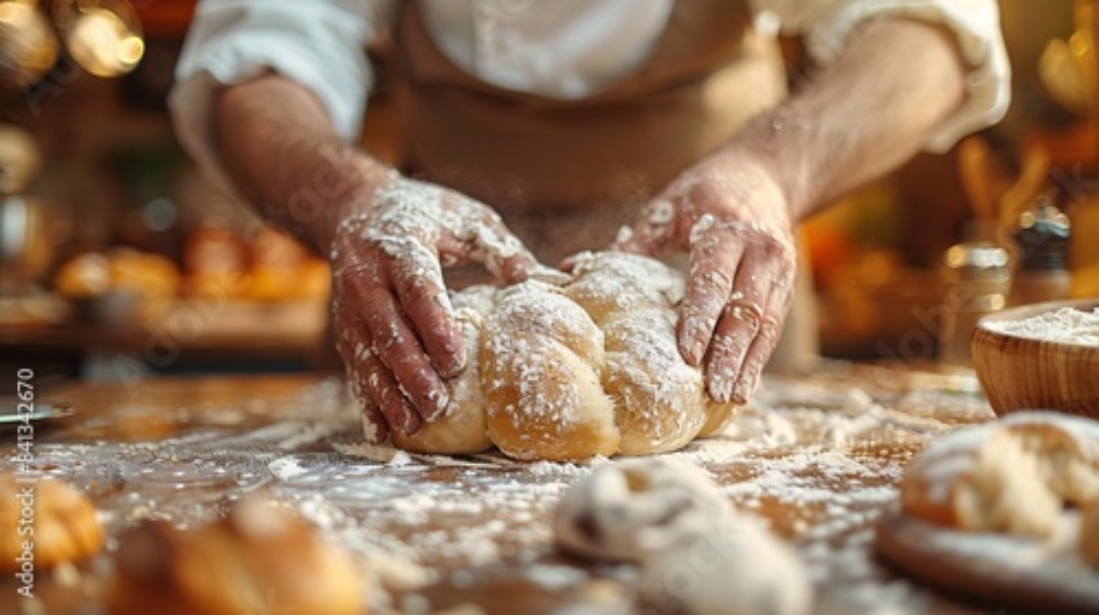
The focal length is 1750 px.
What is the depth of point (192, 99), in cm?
145.4
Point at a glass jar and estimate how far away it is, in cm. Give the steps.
Pixel: (970, 295)
Edges: (948, 363), (988, 242)
Apparent span = sqrt((988 - 948)^2 + (363 - 242)^2) = 127 px
Physical span ≈ 11.6 cm
Depth = focal length * physical span / apparent span = 1750 * 11.6 / 127 = 159.8 cm
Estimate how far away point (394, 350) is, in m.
1.101
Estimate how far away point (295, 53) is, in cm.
144.8
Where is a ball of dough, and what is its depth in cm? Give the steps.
Pixel: (574, 367)
Edges: (394, 438), (675, 350)
Apparent span = sqrt((675 - 394)^2 + (438 - 350)^2) = 294 px
Physical span ≈ 18.6 cm
Depth = focal length * physical span / apparent span = 1750 * 18.6 / 294 = 110.7 cm
